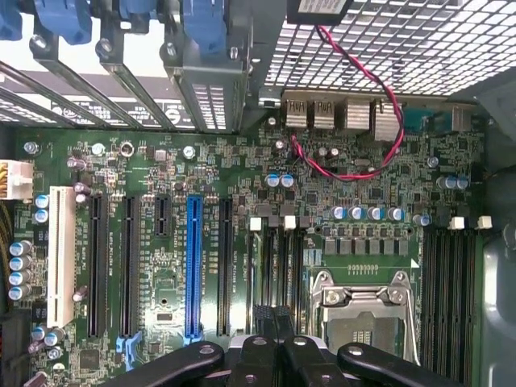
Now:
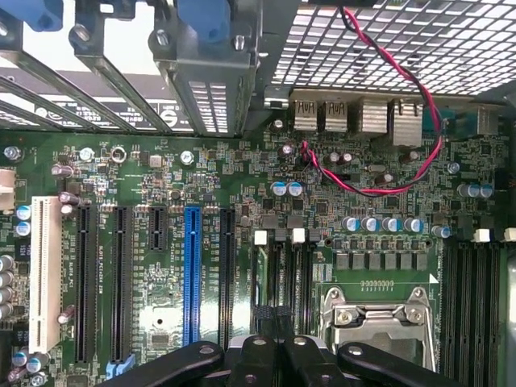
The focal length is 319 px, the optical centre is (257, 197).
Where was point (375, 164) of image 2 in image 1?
[360, 158]
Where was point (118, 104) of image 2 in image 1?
[129, 103]
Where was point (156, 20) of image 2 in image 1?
[165, 34]
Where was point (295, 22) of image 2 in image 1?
[281, 35]
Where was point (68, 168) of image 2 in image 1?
[81, 161]
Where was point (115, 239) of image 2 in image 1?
[124, 226]
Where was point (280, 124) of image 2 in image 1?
[273, 121]
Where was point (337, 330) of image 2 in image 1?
[325, 309]
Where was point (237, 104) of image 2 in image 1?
[233, 103]
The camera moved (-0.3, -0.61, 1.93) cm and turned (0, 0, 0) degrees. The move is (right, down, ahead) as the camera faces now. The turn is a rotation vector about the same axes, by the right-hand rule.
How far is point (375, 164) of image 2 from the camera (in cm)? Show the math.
In image 1: (360, 158)
Lens distortion: small
With the camera's turn undone = (360, 158) rotated by (0, 0, 0) degrees = (360, 158)
Shift in x = 360 - 375 = -15 px
Pixels from centre = 360 - 257 = 103 px
Depth = (focal length × move right - pixels from centre × move ahead) / shift = (319 × (-0.3) - 103 × 1.93) / (-15) = (-95.7 - 198.79) / (-15) = -294.49 / (-15) = 19.6 cm
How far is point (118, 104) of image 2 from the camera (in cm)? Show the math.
In image 1: (129, 103)
Lens distortion: small
With the camera's turn undone = (129, 103) rotated by (0, 0, 0) degrees = (129, 103)
Shift in x = 129 - 118 = 11 px
Pixels from centre = 129 - 257 = -128 px
Depth = (focal length × move right - pixels from centre × move ahead) / shift = (319 × (-0.3) - (-128) × 1.93) / 11 = (-95.7 - (-247.04)) / 11 = 151.34 / 11 = 13.8 cm
